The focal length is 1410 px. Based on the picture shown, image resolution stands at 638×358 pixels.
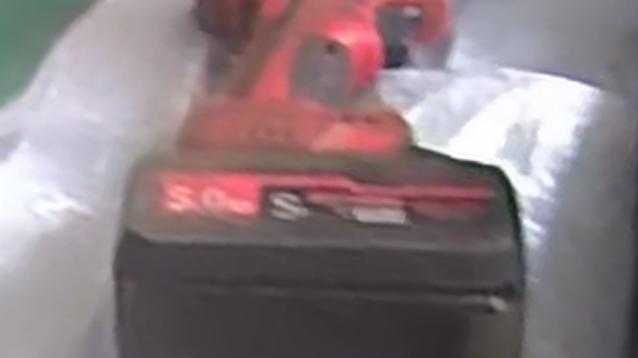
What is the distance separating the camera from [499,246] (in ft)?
1.334

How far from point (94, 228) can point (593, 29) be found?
9.49 inches

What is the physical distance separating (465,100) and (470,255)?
0.148m

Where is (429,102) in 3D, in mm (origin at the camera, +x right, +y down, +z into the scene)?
(41, -29, 541)

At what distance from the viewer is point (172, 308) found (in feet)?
1.348

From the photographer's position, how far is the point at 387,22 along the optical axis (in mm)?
555

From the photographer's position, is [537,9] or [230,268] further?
[537,9]

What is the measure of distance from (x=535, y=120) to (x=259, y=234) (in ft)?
0.528

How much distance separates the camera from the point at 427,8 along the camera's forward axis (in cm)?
56.5

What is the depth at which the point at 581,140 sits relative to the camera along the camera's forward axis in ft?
1.731

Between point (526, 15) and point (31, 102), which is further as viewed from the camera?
point (526, 15)

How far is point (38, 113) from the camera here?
554 millimetres

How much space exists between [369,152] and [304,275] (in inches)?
2.19

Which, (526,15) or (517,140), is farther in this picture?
(526,15)

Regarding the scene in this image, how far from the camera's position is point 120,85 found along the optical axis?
56.9 centimetres

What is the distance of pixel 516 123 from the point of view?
0.533 m

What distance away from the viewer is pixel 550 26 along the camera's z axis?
2.062 feet

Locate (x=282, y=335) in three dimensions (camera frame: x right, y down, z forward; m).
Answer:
(-0.011, 0.045, 0.416)

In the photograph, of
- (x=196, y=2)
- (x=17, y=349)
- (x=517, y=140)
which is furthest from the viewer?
(x=196, y=2)

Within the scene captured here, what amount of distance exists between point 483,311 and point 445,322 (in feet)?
0.037

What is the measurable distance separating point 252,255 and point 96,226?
129 mm

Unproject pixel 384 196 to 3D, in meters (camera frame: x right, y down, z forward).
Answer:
(0.019, 0.005, 0.422)

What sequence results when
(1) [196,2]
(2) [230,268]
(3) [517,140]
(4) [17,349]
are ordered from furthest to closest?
(1) [196,2] → (3) [517,140] → (4) [17,349] → (2) [230,268]
